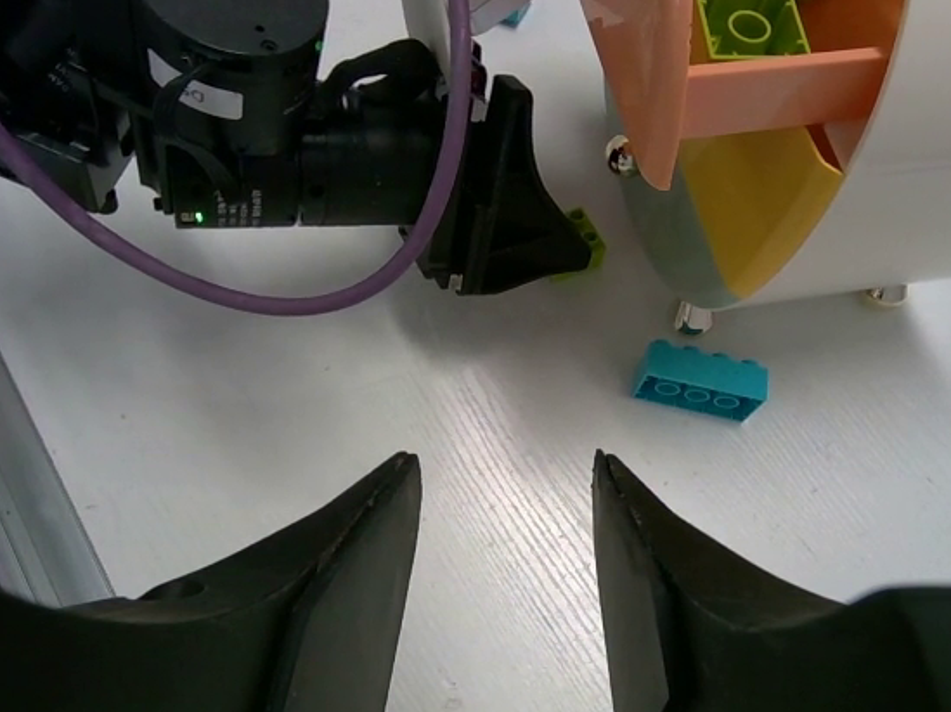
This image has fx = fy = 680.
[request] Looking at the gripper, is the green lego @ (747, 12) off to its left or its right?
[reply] Right
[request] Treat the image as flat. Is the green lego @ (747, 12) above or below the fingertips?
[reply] Above
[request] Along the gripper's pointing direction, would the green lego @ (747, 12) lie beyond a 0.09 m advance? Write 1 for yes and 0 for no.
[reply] 1
